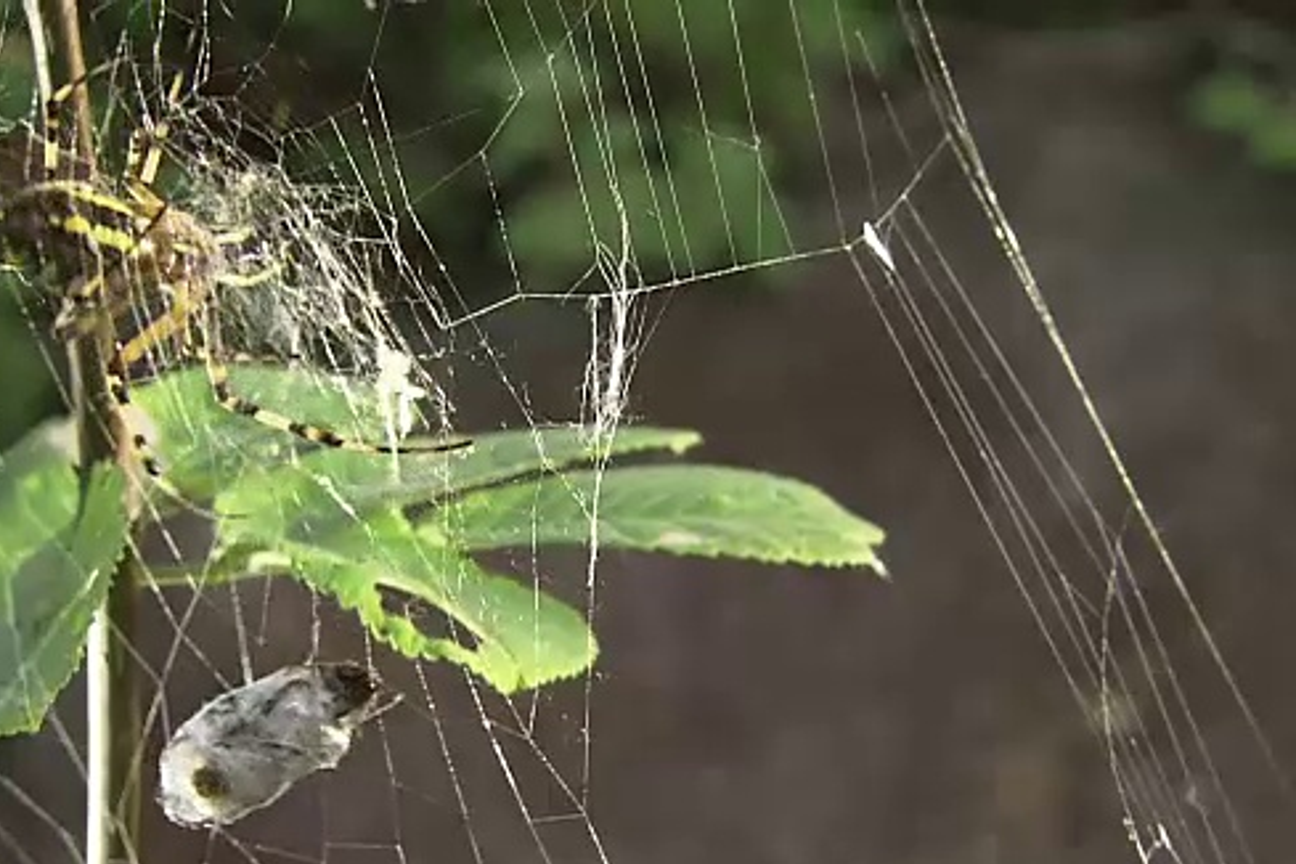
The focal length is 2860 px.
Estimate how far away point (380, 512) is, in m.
0.209
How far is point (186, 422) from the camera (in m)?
0.231
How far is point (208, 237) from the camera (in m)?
0.253
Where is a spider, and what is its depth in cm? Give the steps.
Location: (147, 266)
Endpoints: (41, 160), (433, 451)
Size in pixels = √((433 − 41)² + (451 − 160)²) = 488 px
Real size ≈ 4.1 cm
Depth = focal length × real size ÷ size in pixels = 2860 × 4.1 ÷ 488 = 24.0 cm
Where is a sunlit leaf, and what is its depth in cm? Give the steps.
Location: (669, 518)
Endpoints: (441, 507), (881, 534)
Size in pixels = √((881 − 441)² + (534 − 507)²) = 441 px
Real size ≈ 3.4 cm
Depth = focal length × real size ÷ size in pixels = 2860 × 3.4 ÷ 441 = 22.0 cm
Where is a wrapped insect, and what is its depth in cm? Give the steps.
Location: (266, 740)
Endpoints: (160, 801), (377, 677)
Size in pixels = √((377 − 160)² + (801 − 677)²) = 250 px
Real size ≈ 1.8 cm
Depth = focal length × real size ÷ size in pixels = 2860 × 1.8 ÷ 250 = 20.6 cm
